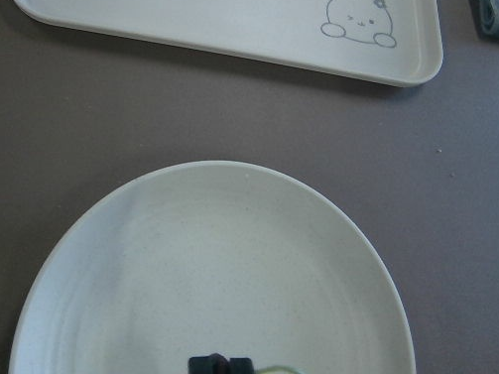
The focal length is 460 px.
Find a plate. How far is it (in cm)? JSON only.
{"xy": [217, 265], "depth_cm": 26.0}
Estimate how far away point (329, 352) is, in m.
0.254
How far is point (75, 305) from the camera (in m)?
0.234
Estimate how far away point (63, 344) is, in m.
0.227
